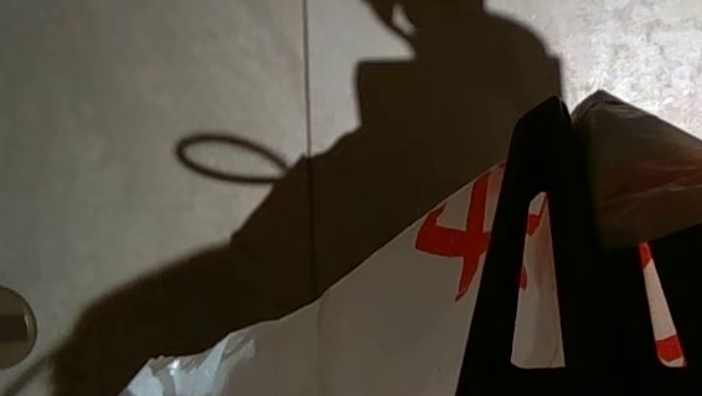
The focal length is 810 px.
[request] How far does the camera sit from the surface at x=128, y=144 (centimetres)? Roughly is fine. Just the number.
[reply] 57
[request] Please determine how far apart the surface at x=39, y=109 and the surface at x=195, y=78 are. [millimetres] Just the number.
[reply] 108
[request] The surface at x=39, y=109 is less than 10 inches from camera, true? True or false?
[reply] false
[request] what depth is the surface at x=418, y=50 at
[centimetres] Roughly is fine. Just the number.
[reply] 51
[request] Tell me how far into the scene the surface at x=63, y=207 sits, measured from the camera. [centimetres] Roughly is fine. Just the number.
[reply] 58
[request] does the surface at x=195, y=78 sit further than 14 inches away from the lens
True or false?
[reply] true
